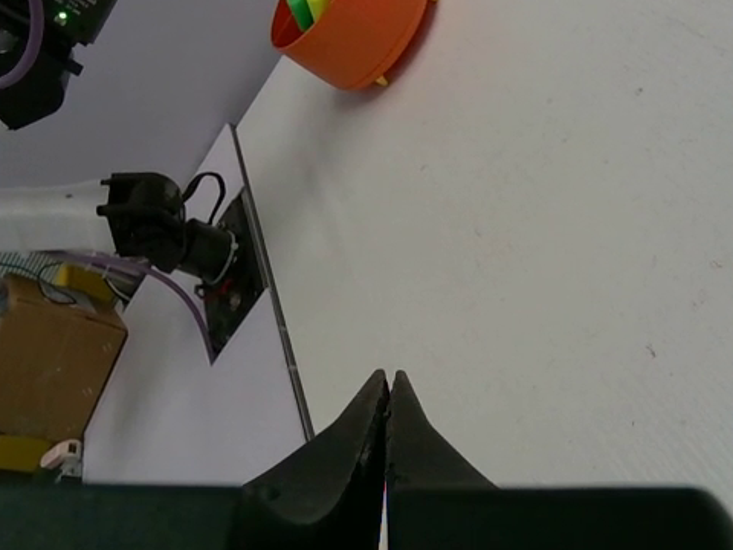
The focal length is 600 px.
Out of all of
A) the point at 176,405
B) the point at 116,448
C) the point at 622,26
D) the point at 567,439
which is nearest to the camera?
the point at 567,439

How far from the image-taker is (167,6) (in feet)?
2.738

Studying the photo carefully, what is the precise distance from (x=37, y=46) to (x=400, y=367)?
1.219ft

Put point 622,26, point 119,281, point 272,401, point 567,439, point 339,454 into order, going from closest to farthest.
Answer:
point 339,454
point 567,439
point 622,26
point 272,401
point 119,281

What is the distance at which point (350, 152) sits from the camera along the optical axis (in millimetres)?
611

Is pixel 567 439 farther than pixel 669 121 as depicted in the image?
No

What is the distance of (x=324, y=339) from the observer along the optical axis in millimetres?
524

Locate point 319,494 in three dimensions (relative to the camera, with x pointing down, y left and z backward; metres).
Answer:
(0.028, 0.006, -0.076)

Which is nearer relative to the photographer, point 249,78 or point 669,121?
point 669,121

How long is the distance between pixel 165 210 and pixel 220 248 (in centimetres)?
7.8

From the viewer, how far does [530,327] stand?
0.351 metres

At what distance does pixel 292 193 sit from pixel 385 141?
0.161m

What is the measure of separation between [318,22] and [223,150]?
42.0cm

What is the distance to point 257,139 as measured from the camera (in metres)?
0.834

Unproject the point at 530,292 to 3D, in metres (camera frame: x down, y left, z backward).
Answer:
(0.011, -0.101, -0.361)

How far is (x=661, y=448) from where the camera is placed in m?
0.264

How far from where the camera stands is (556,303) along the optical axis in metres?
0.342

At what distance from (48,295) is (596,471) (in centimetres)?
89.6

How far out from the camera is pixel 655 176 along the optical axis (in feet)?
1.053

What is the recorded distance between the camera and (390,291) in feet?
1.556

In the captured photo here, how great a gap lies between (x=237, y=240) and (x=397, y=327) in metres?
0.332

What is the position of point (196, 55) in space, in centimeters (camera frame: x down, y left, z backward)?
(-30.5, 23.7, -87.9)

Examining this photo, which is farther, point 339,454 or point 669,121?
point 669,121
